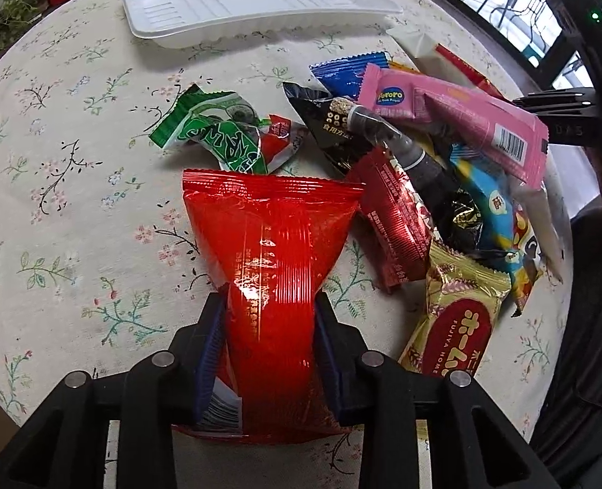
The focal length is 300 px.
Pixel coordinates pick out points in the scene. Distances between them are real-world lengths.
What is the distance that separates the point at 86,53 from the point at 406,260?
312mm

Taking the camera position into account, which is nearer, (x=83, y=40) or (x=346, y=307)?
(x=346, y=307)

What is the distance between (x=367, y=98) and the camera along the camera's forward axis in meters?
0.152

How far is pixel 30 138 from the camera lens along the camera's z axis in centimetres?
14.4

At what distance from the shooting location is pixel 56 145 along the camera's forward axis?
147 millimetres

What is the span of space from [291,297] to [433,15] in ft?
1.546

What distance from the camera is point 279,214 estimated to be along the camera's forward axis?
0.121 metres

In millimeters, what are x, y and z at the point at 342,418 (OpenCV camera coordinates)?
(12, 45, 68)

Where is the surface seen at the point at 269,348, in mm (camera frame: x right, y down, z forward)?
(-10, 36, 97)

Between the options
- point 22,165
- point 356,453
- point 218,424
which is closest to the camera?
point 218,424

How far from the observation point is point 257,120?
0.159 meters

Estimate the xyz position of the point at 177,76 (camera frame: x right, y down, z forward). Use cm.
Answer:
(-9.0, -12.6, 18.4)

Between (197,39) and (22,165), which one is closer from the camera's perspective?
(22,165)

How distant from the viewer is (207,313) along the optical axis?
9.6cm

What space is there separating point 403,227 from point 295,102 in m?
0.082

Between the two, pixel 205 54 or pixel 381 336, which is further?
pixel 205 54

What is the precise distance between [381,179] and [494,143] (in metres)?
0.069

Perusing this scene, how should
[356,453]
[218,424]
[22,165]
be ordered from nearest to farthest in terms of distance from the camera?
[218,424] < [356,453] < [22,165]

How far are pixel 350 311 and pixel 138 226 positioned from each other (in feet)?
0.389

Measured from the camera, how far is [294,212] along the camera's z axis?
0.400 feet

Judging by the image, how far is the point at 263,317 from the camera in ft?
0.328

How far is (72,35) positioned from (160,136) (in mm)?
245

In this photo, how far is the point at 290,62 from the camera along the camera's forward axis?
20.6 cm
